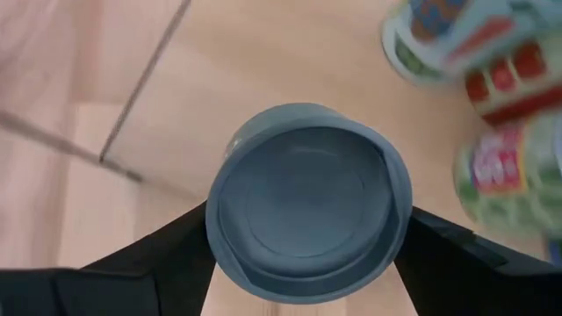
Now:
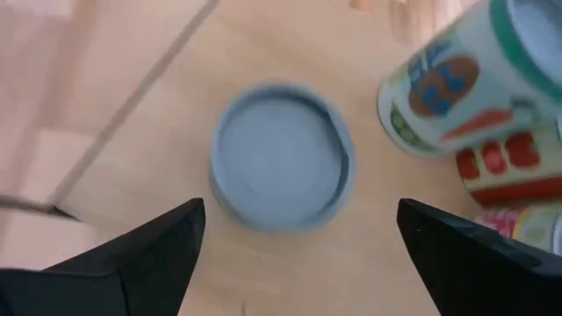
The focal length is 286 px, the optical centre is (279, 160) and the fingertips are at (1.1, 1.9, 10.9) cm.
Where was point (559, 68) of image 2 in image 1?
out of view
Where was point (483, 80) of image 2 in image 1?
out of view
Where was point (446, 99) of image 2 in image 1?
[447, 17]
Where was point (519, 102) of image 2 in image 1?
[518, 5]
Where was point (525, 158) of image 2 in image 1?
[532, 68]
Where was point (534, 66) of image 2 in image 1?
out of view
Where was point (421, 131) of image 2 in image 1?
[426, 57]
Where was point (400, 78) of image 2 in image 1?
[401, 8]
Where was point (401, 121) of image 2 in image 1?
[406, 51]
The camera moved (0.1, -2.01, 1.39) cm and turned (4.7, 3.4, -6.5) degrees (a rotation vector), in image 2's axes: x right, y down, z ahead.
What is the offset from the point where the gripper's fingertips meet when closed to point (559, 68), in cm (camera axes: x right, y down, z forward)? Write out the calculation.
Match in image 1: out of view, so can't triangulate
Depth ~ 11.1 cm
Right of the camera = (x - centre x) * depth / focal length = (559 - 279) * 11.1 / 286 = 10.9 cm
Down from the camera = (y - centre y) * depth / focal length = (68 - 160) * 11.1 / 286 = -3.6 cm
Offset = (right, down, depth) - fingertips = (10.9, -3.6, 11.1) - (1.1, 1.9, 10.9) = (9.8, -5.5, 0.2) cm
Would the fingertips close on that exact spot? no
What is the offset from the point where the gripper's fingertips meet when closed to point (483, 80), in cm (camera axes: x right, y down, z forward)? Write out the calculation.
Match in image 1: out of view, so can't triangulate
Depth ~ 11.8 cm
Right of the camera ~ 8.6 cm
Down from the camera ~ -3.3 cm
Offset = (right, down, depth) - fingertips = (8.6, -3.3, 11.8) - (1.1, 1.9, 10.9) = (7.5, -5.2, 0.9) cm
Would the fingertips close on that exact spot? no
